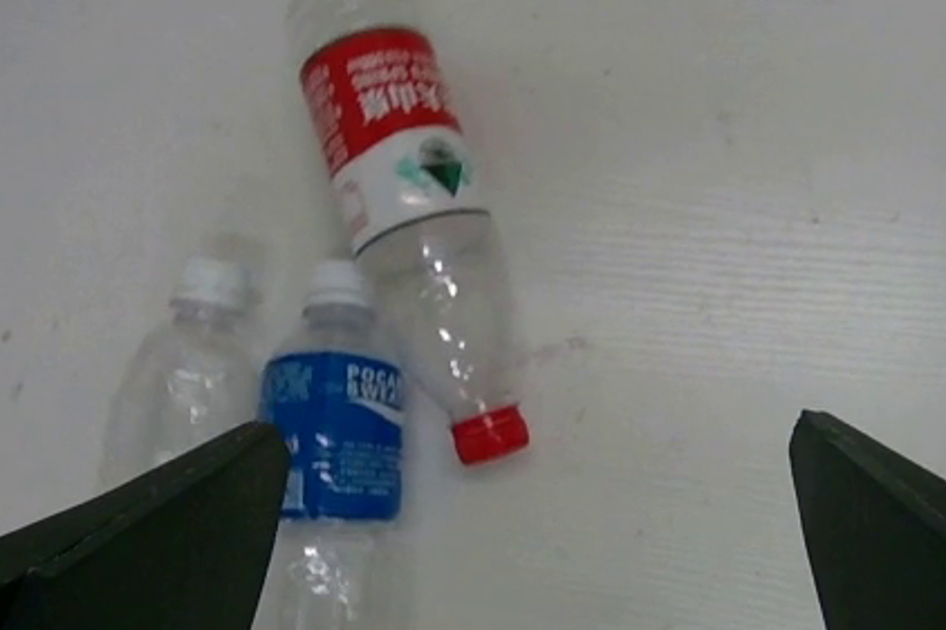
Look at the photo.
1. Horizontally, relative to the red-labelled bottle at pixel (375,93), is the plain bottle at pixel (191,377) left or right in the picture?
left
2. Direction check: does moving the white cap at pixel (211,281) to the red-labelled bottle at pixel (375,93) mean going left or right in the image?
right
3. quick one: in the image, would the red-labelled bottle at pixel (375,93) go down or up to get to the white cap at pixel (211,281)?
down
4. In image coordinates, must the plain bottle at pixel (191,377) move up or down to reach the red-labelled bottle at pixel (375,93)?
up
